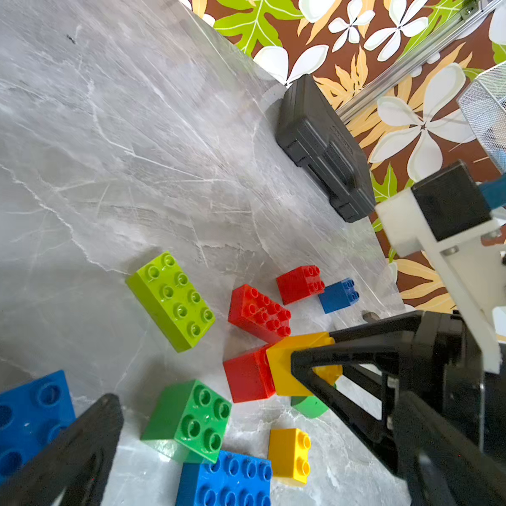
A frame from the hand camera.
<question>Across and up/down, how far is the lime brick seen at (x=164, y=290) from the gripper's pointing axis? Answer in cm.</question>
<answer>left: 6.3 cm, down: 2.3 cm</answer>
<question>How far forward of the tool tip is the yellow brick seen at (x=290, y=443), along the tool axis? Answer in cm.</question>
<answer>7.4 cm</answer>
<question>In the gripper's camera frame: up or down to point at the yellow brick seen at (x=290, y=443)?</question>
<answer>down</answer>
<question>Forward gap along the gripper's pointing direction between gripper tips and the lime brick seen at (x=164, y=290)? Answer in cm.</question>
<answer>10.0 cm</answer>
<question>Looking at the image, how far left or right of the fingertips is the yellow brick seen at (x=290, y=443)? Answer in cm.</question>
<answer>right: 2.7 cm</answer>
